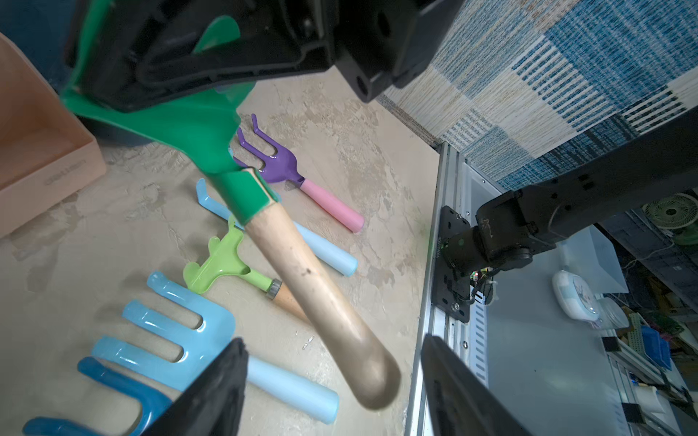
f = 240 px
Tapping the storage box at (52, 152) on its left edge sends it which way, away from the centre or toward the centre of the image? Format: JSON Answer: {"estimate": "toward the centre"}
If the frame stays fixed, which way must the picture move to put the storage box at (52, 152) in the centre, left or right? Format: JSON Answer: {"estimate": "right"}
